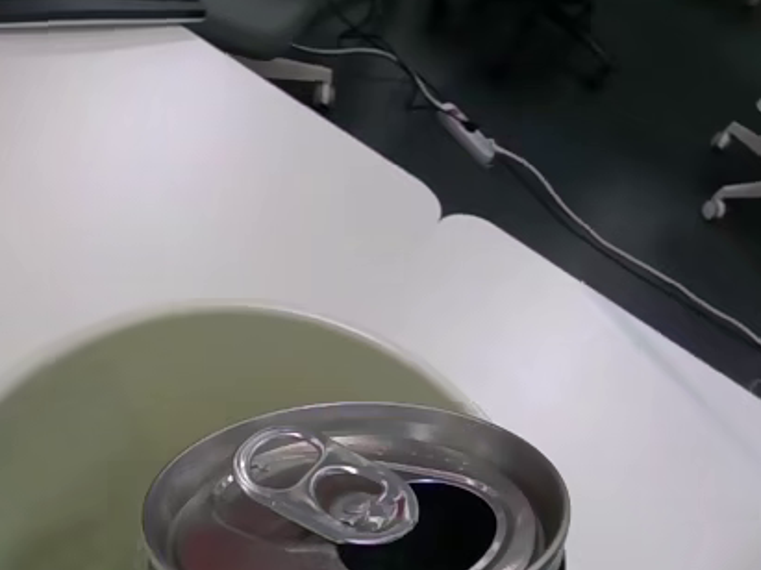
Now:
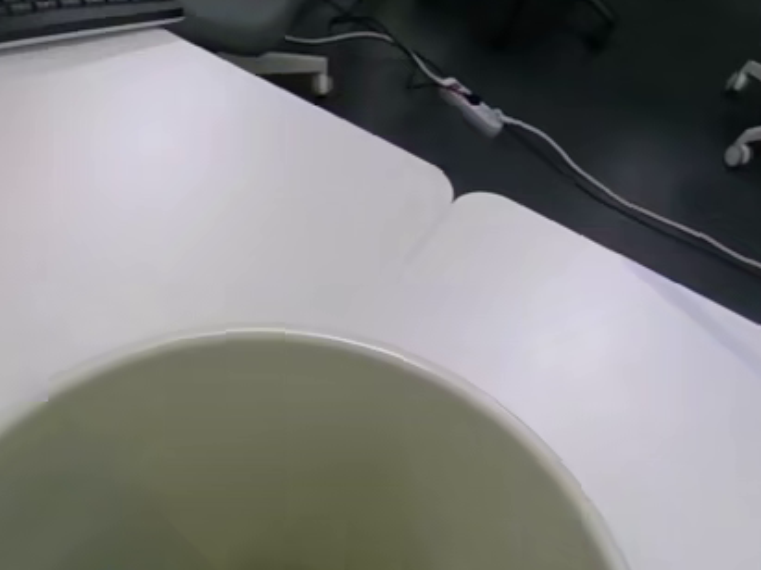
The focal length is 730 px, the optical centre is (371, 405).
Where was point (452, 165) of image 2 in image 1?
[443, 186]
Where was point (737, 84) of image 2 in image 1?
[721, 142]
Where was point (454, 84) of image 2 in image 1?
[452, 109]
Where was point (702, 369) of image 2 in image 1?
[653, 398]
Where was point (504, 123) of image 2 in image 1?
[496, 152]
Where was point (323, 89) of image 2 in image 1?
[325, 99]
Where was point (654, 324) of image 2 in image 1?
[613, 354]
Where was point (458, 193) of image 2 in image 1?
[446, 213]
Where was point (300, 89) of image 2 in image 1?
[304, 97]
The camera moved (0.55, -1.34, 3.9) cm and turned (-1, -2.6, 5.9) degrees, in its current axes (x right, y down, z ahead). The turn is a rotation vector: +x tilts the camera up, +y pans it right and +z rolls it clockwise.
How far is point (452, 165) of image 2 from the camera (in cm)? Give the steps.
In image 1: (443, 186)
Lens distortion: small
Without the rotation = (443, 186) rotated by (1, 2.6, -5.9) degrees = (453, 163)
Parallax in y = 163 - 165 = -2 px, too small to triangulate
Estimated depth ≈ 196.6 cm
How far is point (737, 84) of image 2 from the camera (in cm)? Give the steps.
In image 1: (721, 142)
Lens distortion: small
Without the rotation = (721, 142) rotated by (1, 2.6, -5.9) degrees = (735, 84)
Parallax in x = 735 - 737 = -2 px, too small to triangulate
Estimated depth ≈ 231.9 cm
